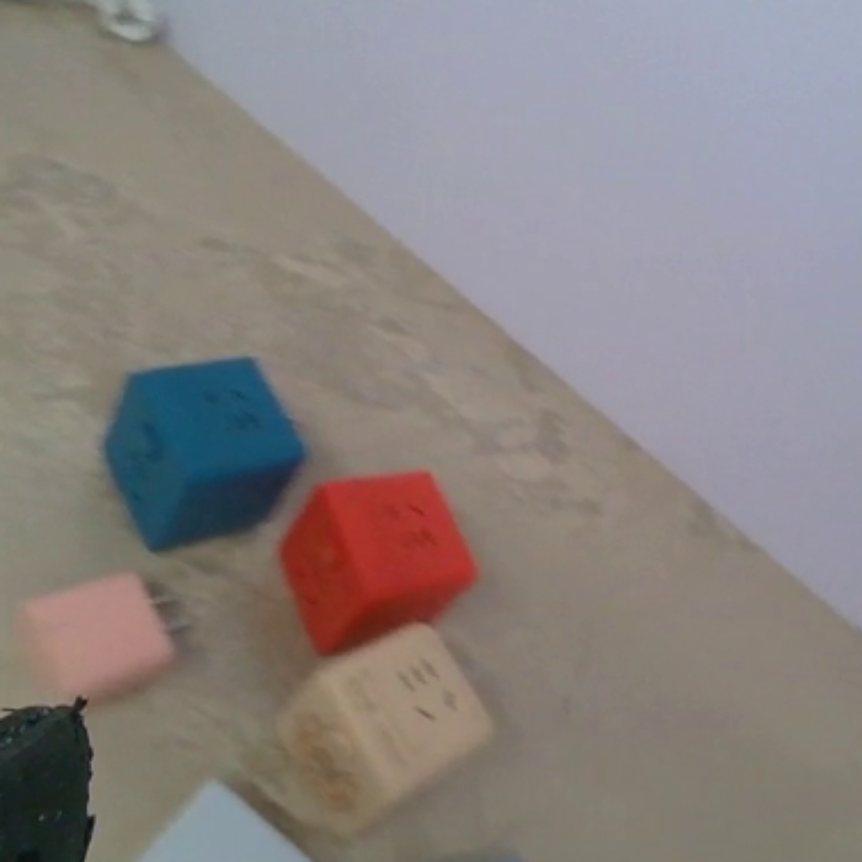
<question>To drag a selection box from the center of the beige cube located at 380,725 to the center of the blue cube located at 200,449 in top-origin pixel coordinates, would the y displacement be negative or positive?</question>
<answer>Negative.</answer>
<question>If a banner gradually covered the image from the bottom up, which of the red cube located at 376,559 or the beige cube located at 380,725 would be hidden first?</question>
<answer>The beige cube.</answer>
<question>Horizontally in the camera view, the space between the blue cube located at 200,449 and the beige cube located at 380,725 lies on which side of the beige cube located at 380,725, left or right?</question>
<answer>Left.</answer>
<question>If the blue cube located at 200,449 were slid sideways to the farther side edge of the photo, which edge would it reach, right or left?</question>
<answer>Right.</answer>
